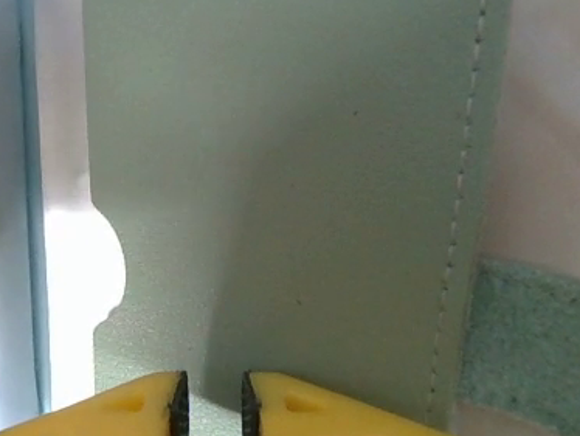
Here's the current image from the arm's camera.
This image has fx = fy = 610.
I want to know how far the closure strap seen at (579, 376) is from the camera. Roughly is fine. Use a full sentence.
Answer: The closure strap seen at (579, 376) lies at roughly 8 cm from the camera.
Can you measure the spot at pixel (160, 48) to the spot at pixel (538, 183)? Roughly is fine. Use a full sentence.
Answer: The 3D distance between the spot at pixel (160, 48) and the spot at pixel (538, 183) comes to 5 cm.
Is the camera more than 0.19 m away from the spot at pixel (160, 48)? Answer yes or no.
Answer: no
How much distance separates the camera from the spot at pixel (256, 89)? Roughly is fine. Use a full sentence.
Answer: In this image, the depth of the spot at pixel (256, 89) is roughly 7 cm.
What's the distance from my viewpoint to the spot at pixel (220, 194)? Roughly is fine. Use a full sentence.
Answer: The estimated depth of the spot at pixel (220, 194) from the camera is 8 cm.
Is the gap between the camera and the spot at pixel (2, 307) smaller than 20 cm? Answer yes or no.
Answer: yes
